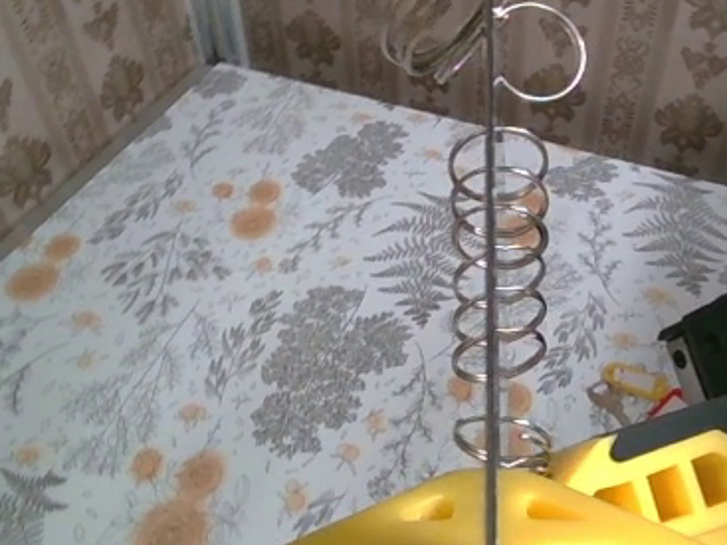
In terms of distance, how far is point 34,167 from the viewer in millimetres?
754

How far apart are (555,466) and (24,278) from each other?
1.970ft

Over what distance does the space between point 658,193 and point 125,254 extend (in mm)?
484

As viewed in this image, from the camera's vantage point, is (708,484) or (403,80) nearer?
(708,484)

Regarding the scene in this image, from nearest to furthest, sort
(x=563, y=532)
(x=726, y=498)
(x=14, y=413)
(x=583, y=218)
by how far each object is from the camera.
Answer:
(x=563, y=532)
(x=726, y=498)
(x=14, y=413)
(x=583, y=218)

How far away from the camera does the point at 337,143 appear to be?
2.566ft

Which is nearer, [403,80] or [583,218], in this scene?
[583,218]

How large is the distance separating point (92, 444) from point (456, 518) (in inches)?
21.01

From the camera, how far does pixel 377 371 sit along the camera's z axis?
23.24 inches

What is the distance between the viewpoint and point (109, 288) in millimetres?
666

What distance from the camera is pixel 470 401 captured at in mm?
567

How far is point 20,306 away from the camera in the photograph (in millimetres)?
659

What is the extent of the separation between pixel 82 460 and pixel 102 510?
0.04 m

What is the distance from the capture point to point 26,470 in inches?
21.96

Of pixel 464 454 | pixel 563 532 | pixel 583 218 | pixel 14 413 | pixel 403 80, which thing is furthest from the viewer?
pixel 403 80

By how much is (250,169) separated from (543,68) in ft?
1.03

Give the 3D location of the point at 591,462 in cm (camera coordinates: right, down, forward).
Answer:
(5.0, 4.1, 16.5)

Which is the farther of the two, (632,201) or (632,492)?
(632,201)

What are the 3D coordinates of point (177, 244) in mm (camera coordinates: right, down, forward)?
(-158, -25, 696)

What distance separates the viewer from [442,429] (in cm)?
55.4

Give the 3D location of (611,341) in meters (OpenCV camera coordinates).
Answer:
(0.195, 0.055, 0.592)

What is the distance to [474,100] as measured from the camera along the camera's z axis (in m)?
0.83

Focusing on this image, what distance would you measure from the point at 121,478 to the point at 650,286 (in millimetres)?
426
